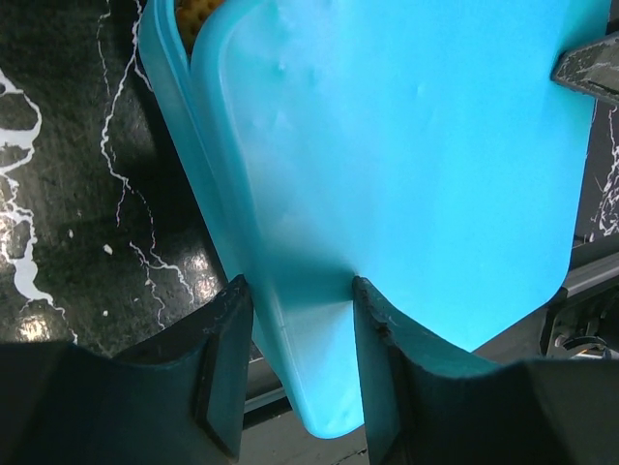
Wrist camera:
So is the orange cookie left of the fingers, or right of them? left
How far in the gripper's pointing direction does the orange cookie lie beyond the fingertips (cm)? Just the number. 7
